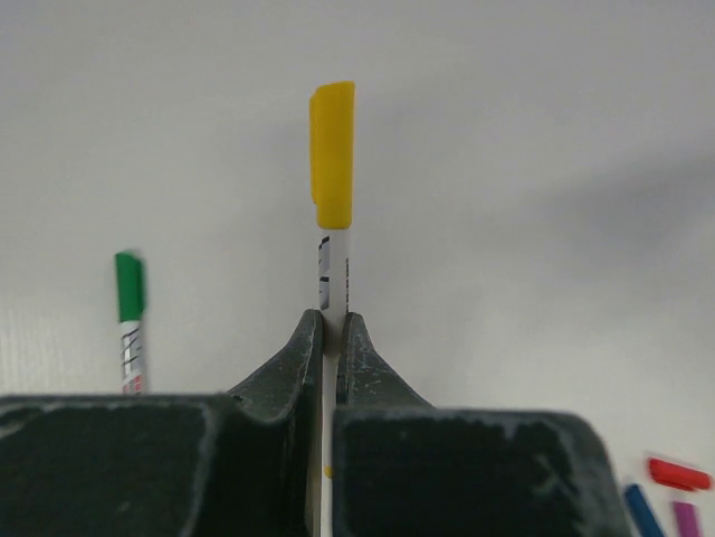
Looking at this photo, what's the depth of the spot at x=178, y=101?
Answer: 30.5 cm
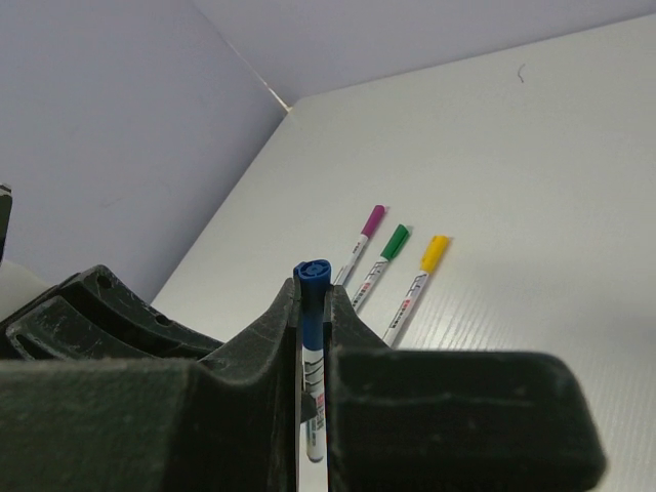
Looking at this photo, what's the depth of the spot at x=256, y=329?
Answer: 9.8 cm
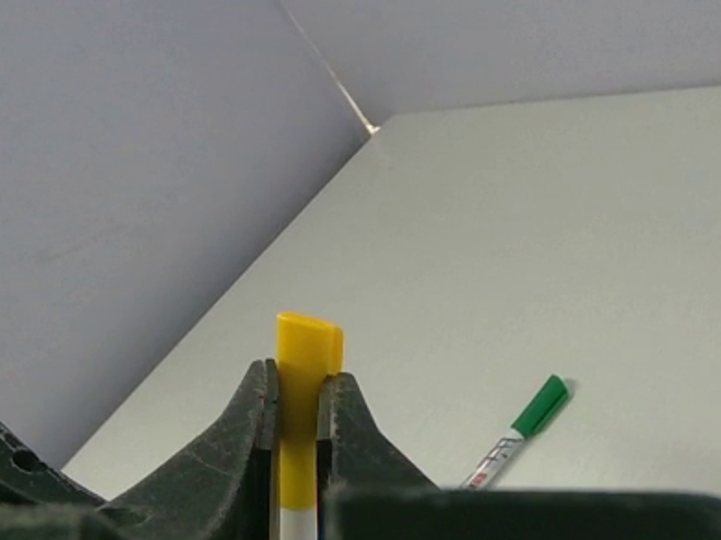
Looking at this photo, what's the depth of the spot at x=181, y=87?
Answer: 77.8 cm
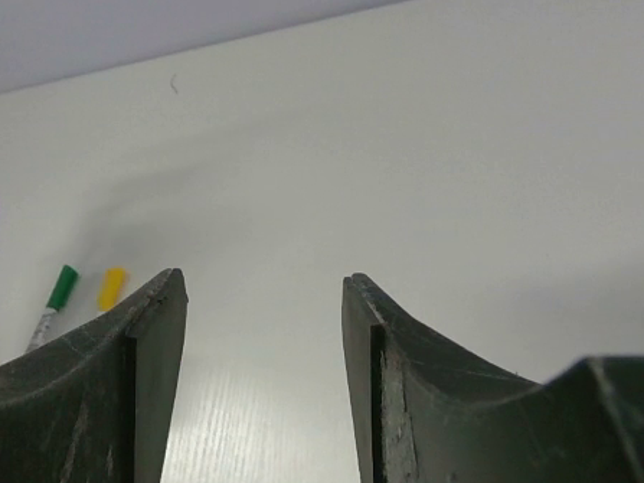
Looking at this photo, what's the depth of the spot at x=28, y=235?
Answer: 52.9 cm
